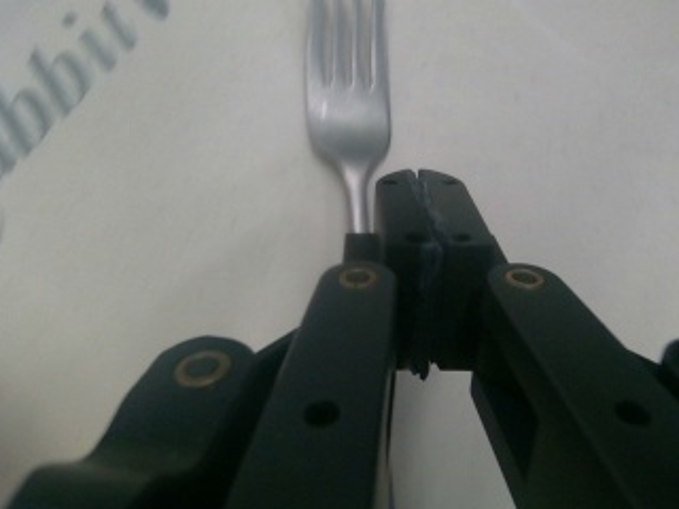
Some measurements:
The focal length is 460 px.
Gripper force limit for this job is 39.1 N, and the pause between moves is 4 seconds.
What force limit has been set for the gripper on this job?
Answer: The gripper force limit is set to 39.1 N.
Compare the depth of point <542, 467> and the shiny metal fork near <349, 100>; which is closer to the camera?
Answer: Point <542, 467>, I think.
Check whether the distance from the camera to point <49, 399> is below 0.046 metres. (Y/N)
Answer: N
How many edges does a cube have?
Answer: A cube has 12 edges.
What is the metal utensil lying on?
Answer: A pale, whitish surface
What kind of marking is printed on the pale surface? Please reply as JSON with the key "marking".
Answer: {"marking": "grey lettering"}
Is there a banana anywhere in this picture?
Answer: No, there is no banana in the picture.
hey which is further back, point <548, 115> or point <469, 334>
Answer: The more distant is point <548, 115>.
